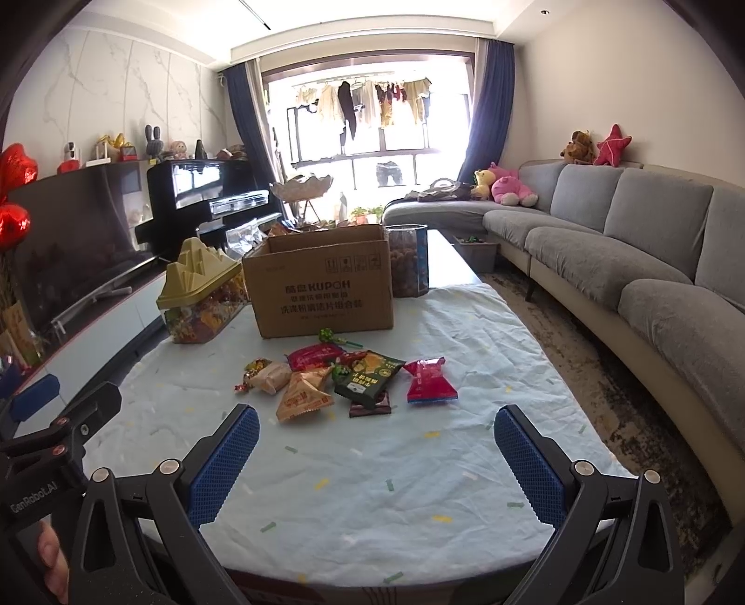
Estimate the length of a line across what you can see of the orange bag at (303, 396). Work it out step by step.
Actual size: about 4.7 cm
Edges: (300, 371), (306, 413)
Size in pixels = sqrt((306 - 300)^2 + (413 - 371)^2) = 42 px
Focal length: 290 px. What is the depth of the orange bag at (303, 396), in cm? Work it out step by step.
Depth = focal length * actual size / size in pixels = 290 * 4.7 / 42 = 32.5 cm
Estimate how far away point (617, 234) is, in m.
1.10
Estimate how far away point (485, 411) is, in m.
0.29
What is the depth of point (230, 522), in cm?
18.3
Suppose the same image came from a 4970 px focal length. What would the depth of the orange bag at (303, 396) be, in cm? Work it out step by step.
Depth = focal length * actual size / size in pixels = 4970 * 4.7 / 42 = 556.2 cm
